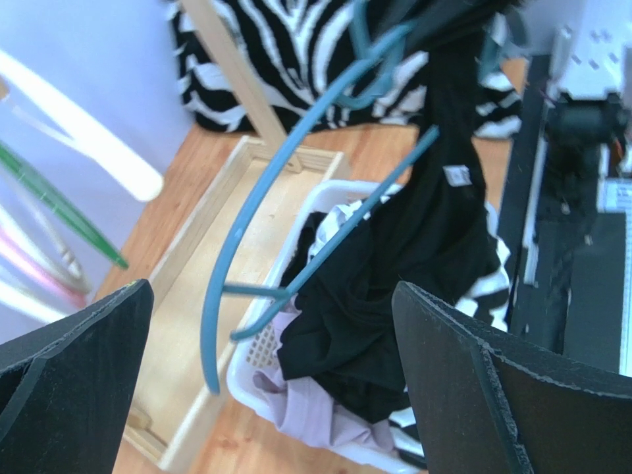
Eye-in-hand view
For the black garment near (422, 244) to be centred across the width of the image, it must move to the left.
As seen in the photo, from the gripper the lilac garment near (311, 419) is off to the right.
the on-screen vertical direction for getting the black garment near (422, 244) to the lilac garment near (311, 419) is down
